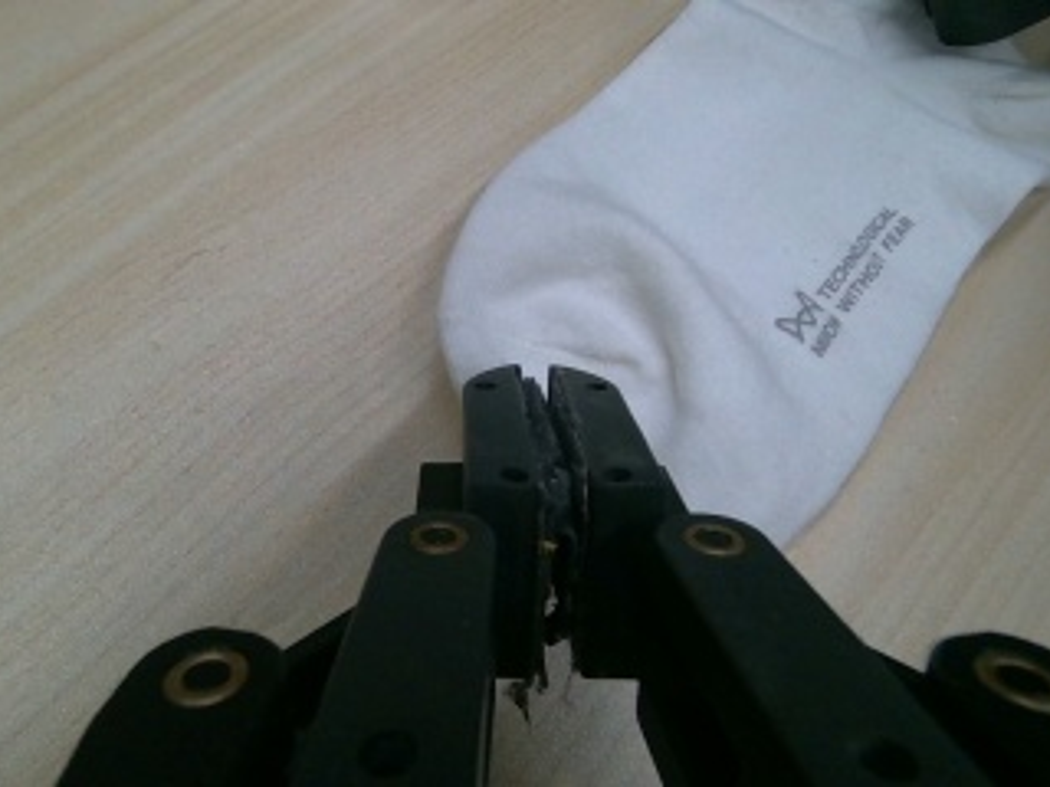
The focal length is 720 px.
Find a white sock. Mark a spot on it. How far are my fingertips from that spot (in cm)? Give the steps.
Where the fingertips would meet: pixel (536, 441), depth ~ 11.4 cm
White sock: pixel (720, 247), depth ~ 13.5 cm
Forward = object depth - fingertip depth = 13.5 - 11.4 = 2.1 cm
Right of the fingertips ~ 3.7 cm
Down from the fingertips ~ -3.5 cm
Total distance = sqrt(forward**2 + right**2 + down**2) = sqrt(2.1**2 + 3.7**2 + (-3.5)**2) = 5.5 cm
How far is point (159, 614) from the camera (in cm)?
9.9
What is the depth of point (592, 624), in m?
0.075
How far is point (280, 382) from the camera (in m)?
0.115
